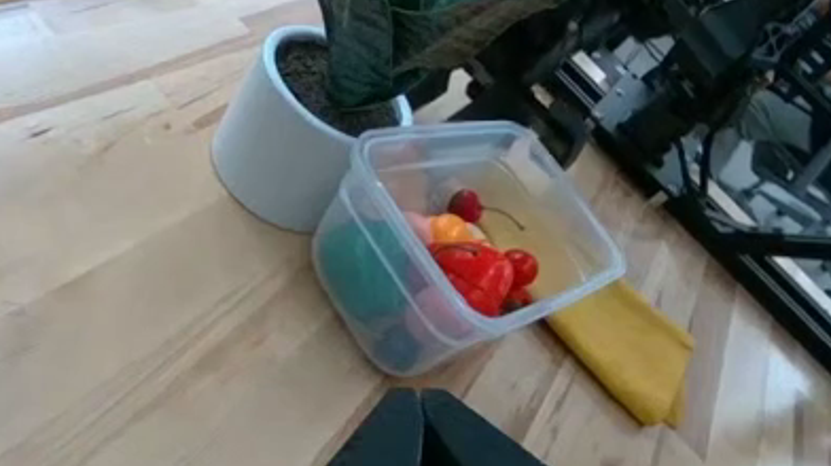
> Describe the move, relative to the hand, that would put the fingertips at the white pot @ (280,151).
left: 2.2 inches, up: 0.3 inches, forward: 10.7 inches
